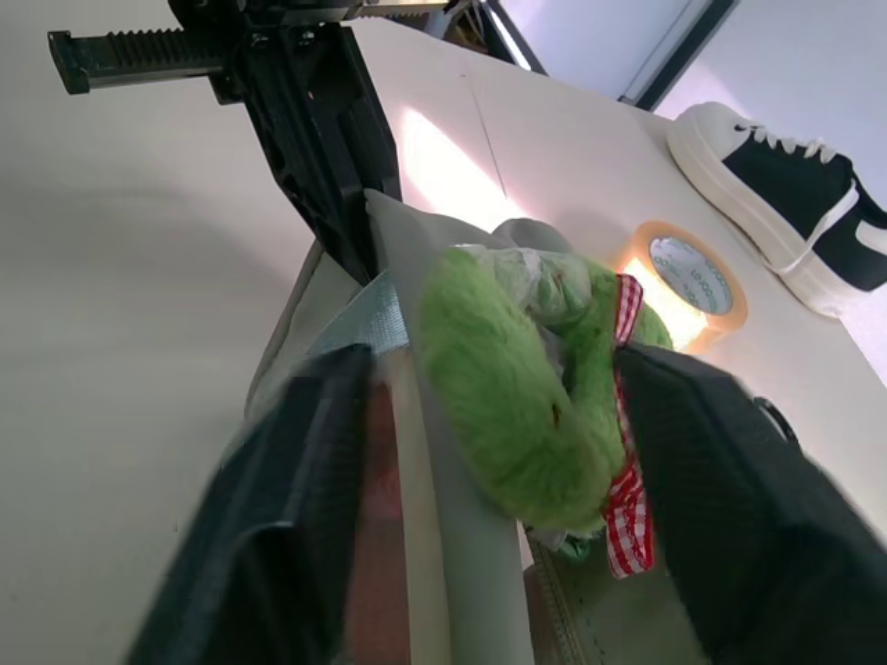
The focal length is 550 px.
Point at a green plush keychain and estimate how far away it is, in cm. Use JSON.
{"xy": [531, 408], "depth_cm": 8.3}
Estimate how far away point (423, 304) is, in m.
0.09
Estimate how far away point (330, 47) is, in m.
0.15
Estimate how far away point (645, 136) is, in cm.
61.0
